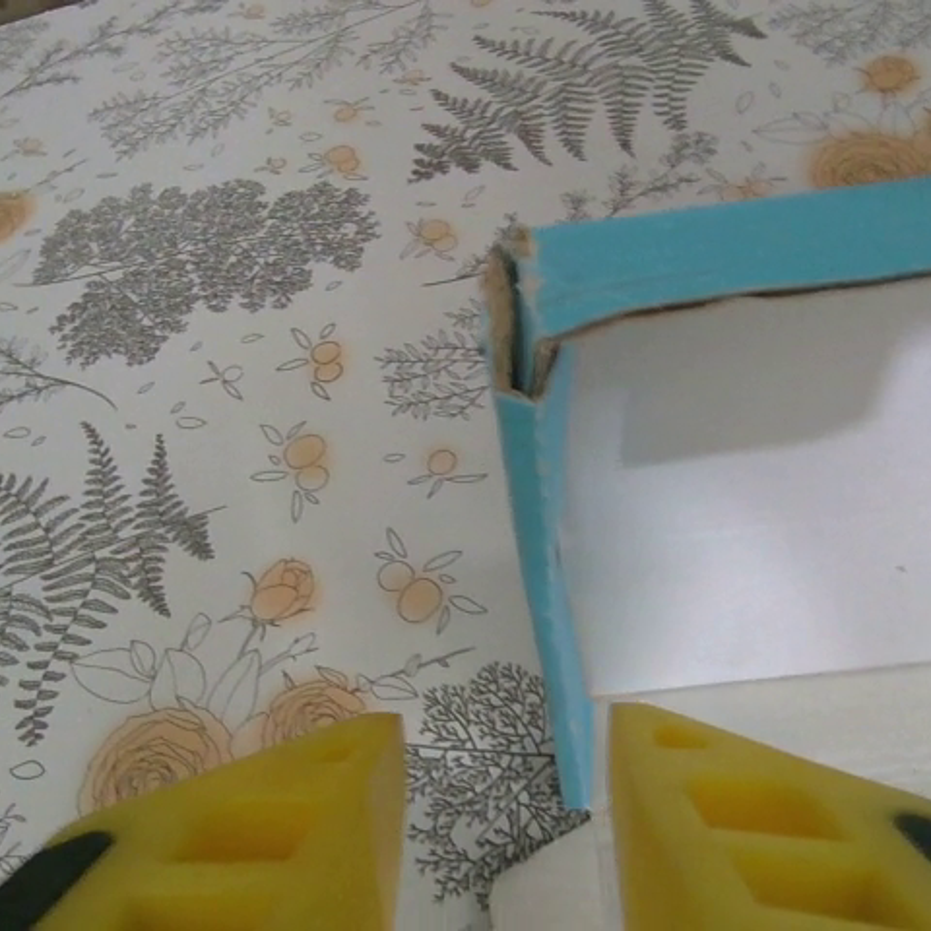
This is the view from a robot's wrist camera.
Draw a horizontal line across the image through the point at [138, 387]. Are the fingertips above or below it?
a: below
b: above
a
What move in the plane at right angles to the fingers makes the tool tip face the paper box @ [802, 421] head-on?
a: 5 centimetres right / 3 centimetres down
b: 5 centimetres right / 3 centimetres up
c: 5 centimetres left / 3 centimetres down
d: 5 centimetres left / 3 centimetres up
b
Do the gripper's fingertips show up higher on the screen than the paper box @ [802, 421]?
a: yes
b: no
b
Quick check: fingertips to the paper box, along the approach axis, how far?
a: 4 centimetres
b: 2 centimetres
a
